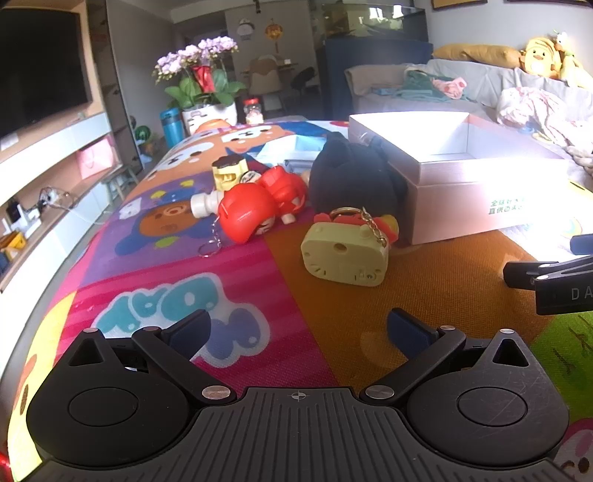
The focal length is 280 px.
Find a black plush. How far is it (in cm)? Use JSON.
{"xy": [351, 174], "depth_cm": 18.2}
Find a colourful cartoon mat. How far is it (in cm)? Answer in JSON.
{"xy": [207, 267], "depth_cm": 22.0}
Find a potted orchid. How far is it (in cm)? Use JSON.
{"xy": [202, 74], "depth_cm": 102.0}
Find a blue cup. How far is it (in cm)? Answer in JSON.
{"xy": [171, 125], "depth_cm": 72.9}
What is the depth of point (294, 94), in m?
3.599
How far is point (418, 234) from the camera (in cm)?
19.9
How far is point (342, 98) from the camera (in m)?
1.954
